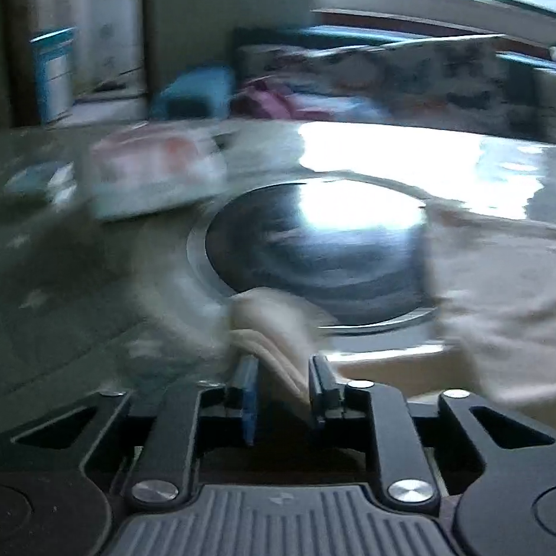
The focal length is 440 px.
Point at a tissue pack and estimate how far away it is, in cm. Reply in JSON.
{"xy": [156, 174], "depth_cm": 37.6}
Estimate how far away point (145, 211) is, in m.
0.39
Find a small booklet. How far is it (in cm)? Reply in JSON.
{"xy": [38, 179], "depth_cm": 42.8}
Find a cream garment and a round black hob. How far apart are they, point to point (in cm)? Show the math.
Cream garment: pixel (535, 292), depth ≈ 30.7 cm
Round black hob: pixel (311, 250), depth ≈ 36.2 cm
Gap in the image plane ≈ 18.0 cm
Depth gap = 36.2 − 30.7 = 5.5 cm
Distance = √(gap in the image plane² + depth gap²) = √(18.0² + 5.5²) = 18.8 cm
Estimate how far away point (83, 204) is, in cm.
41.4
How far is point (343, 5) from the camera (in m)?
2.31
